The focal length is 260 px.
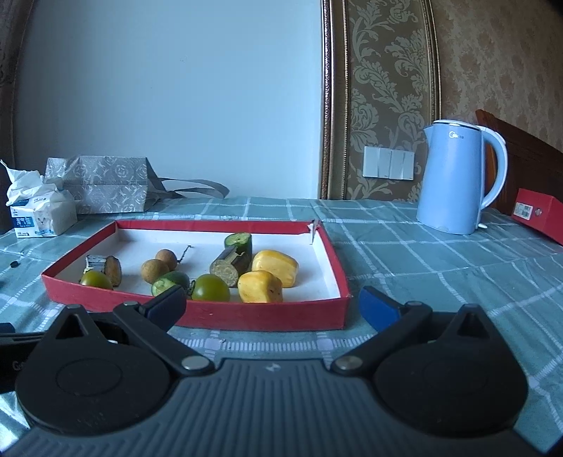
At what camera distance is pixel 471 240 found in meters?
0.409

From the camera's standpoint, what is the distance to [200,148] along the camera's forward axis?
2.461 ft

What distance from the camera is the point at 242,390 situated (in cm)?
4.7

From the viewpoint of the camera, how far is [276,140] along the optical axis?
2.454 feet

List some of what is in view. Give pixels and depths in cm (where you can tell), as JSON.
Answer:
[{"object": "red-rimmed tray", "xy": [246, 315], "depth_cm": 19.4}, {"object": "blue kettle", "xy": [457, 176], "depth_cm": 42.3}, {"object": "red box", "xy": [538, 213]}]

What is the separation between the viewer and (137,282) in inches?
10.36

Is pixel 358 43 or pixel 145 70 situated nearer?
pixel 358 43

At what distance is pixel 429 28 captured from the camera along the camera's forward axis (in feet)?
1.855

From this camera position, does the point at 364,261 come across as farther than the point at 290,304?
Yes

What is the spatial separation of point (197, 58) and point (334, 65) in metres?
0.409

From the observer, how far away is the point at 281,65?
2.215ft

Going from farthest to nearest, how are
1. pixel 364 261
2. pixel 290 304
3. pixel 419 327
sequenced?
pixel 364 261 → pixel 290 304 → pixel 419 327

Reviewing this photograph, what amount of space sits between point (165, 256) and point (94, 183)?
1.160 feet

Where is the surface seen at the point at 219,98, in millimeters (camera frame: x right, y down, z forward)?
(-156, -372, 705)

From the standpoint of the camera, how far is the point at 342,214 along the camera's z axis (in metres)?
0.533

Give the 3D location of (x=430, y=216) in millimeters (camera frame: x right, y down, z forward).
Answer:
(331, -15, 476)

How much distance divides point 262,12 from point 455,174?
0.707 m

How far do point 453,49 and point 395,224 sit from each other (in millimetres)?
790
